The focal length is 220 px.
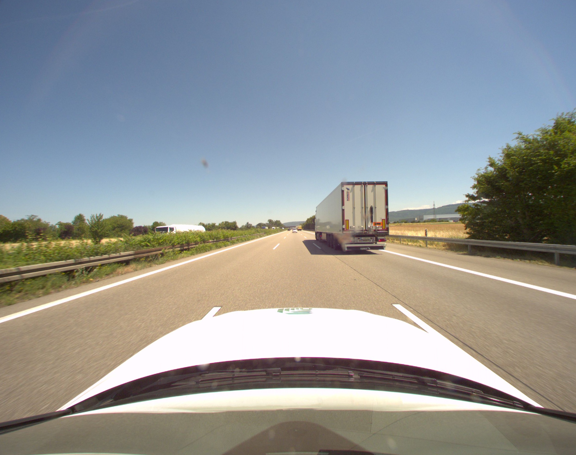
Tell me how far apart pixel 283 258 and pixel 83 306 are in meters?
7.50

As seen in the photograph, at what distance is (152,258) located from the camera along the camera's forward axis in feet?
31.5

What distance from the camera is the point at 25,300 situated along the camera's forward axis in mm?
4895

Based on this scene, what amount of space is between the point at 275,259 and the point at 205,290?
17.5ft

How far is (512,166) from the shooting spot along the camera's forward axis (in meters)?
11.7

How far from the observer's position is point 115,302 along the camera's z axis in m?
4.61

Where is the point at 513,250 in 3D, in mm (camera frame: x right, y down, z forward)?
(12277, 1319, 11940)

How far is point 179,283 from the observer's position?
20.3 feet

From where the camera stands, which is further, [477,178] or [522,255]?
[477,178]

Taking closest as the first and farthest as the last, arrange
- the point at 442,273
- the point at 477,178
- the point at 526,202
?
1. the point at 442,273
2. the point at 526,202
3. the point at 477,178

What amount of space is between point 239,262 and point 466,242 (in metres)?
12.6

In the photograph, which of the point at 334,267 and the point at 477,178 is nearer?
the point at 334,267

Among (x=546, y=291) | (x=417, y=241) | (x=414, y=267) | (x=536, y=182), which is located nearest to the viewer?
(x=546, y=291)

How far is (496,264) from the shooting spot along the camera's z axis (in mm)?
8203

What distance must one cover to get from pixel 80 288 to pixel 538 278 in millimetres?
12649

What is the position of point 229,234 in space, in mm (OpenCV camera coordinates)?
(-6247, 788, 21539)

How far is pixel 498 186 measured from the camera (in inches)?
481

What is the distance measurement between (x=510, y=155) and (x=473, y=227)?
4.43 meters

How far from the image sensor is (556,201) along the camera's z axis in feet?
32.1

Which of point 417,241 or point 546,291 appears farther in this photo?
point 417,241

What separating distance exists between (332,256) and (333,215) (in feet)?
14.0

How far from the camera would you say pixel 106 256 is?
7.60 m

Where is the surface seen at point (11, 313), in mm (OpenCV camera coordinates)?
(-5392, 1654, 4141)
